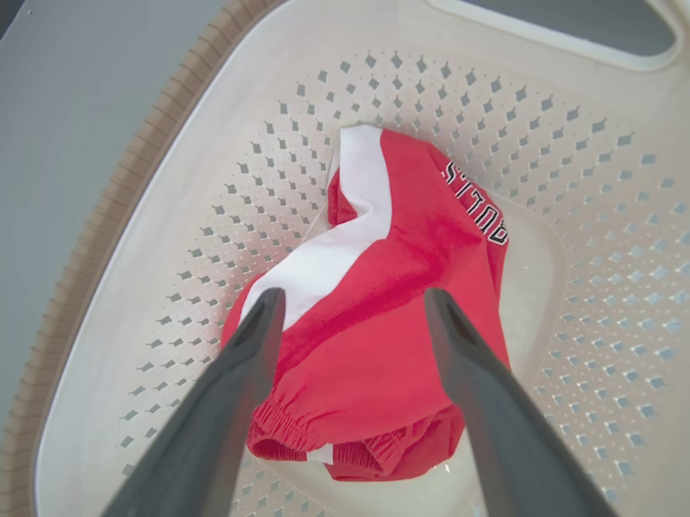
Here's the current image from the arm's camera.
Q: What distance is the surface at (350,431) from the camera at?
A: The estimated depth of the surface at (350,431) from the camera is 18.5 cm.
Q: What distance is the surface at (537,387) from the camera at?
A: The estimated depth of the surface at (537,387) from the camera is 20.6 cm.
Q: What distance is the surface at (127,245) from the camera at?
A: The estimated depth of the surface at (127,245) from the camera is 15.7 cm.
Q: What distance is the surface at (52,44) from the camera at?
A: The estimated depth of the surface at (52,44) from the camera is 38.3 cm.
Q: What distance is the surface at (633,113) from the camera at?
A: The estimated depth of the surface at (633,113) from the camera is 14.0 cm.
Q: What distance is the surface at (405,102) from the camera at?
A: The estimated depth of the surface at (405,102) from the camera is 20.7 cm.
